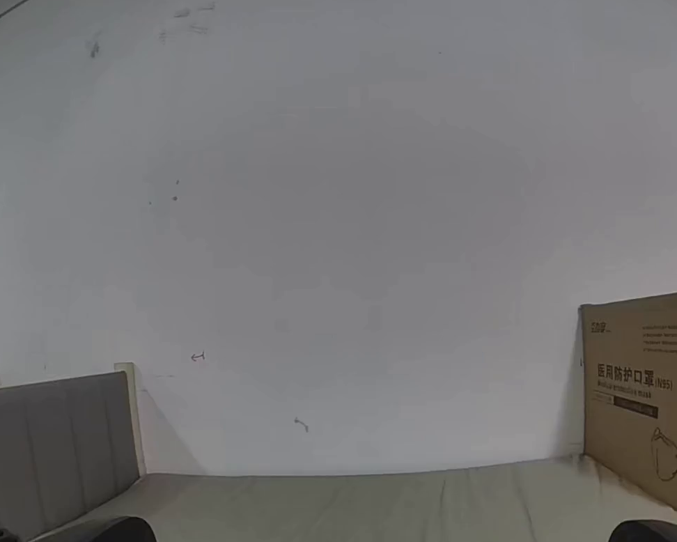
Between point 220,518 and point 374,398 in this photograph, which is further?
point 374,398

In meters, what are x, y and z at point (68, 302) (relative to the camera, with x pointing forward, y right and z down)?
(1.296, -1.031, 0.079)

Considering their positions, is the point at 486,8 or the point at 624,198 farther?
the point at 486,8

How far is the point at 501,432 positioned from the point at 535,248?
1.984ft

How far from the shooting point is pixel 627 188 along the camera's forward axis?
1.172m

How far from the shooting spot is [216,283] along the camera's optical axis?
4.095ft

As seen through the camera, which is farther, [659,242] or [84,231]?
[84,231]

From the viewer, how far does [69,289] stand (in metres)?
1.304

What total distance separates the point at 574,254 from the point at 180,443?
1.458 meters

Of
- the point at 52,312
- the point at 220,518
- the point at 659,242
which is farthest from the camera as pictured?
the point at 52,312

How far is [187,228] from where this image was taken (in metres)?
1.289

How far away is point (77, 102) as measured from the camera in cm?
145.2

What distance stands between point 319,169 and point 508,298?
73.1 centimetres

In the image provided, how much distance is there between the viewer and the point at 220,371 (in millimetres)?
1201

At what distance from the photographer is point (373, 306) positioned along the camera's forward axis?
119.1 cm

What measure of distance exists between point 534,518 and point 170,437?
112.2 centimetres

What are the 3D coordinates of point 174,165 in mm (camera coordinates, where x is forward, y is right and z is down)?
(1335, -589, -389)

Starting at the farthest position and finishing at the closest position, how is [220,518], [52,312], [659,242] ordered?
[52,312] > [659,242] > [220,518]

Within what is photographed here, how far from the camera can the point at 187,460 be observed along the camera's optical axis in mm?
1160

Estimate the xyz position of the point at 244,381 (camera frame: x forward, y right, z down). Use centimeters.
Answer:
(118.8, -29.9, 33.8)

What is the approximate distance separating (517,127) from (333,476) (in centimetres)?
131.4

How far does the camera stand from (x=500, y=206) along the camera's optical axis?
120.6 centimetres

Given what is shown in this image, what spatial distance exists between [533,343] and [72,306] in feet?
5.361
